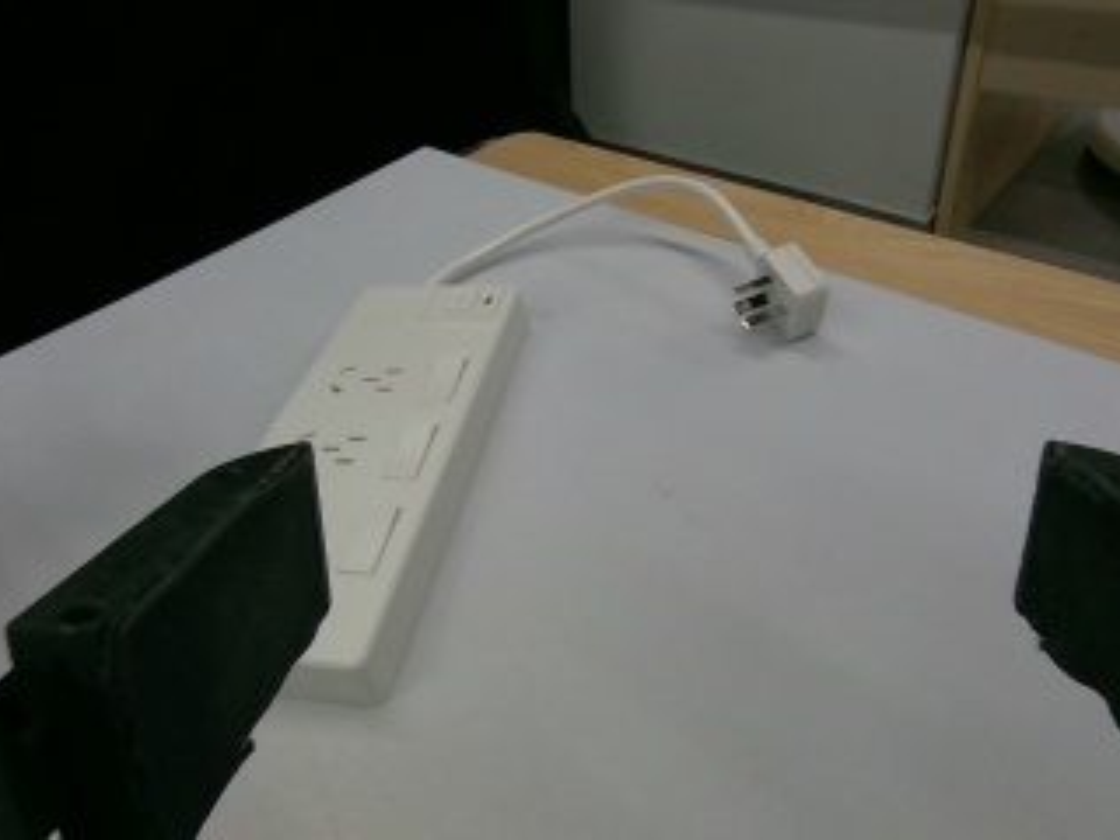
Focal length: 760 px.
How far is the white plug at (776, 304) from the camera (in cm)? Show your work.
Physical size ≈ 4.3 cm
Endpoints: (753, 328), (815, 266)
Size in pixels = √((815 − 753)² + (328 − 266)²) = 88 px
Distance = focal length × physical size ÷ size in pixels = 760 × 4.3 ÷ 88 = 37.1 cm
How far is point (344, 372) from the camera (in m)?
0.347
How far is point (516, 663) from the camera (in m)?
0.255
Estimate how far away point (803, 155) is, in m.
1.495
